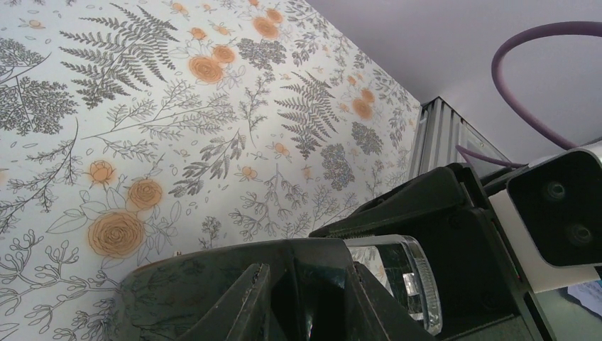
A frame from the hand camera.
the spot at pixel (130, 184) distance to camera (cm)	27
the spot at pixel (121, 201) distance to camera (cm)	26
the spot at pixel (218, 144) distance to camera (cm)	33
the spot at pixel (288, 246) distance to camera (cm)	10
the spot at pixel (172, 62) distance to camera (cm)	35
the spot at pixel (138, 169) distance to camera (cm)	28
